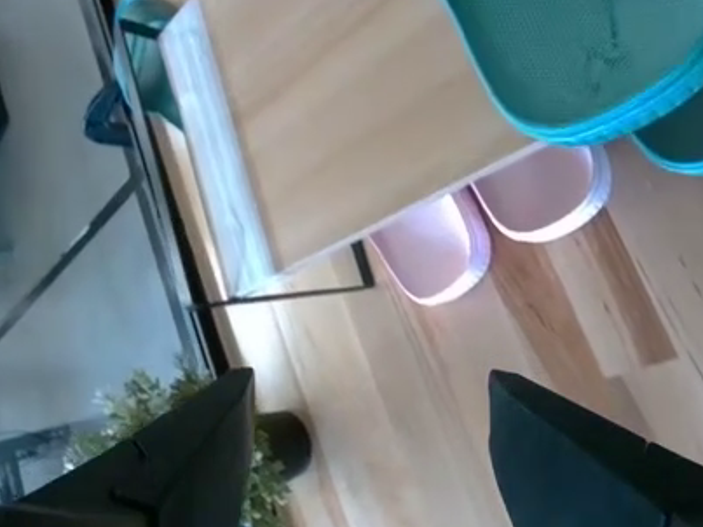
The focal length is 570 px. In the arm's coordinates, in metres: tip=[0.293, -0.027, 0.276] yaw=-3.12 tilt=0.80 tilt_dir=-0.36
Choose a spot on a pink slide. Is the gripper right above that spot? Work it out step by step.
Pink slide: at (543, 196)
Going straight down, the gripper lands at: (701, 305)
Error right in the image: about -0.080 m
Error up in the image: about 0.065 m
Image right, in the arm's axes = (cos(yaw), sin(yaw)) = (cos(-3.12), sin(-3.12)) = (-1.000, -0.022)
Image up, in the arm's axes = (-sin(yaw), cos(yaw)) = (0.022, -1.000)
Move = error right * image right + error up * image up = -0.080 * (-1.000, -0.022) + 0.065 * (0.022, -1.000) = (0.081, -0.063) m
Goal = tip + move = (0.293, -0.027) + (0.081, -0.063) = (0.374, -0.090) m
Distance to move = sqrt(0.081^2 + (-0.063)^2) = 0.103 m
Lined up (within 0.02 m)? 0.103 >= 0.02, so no
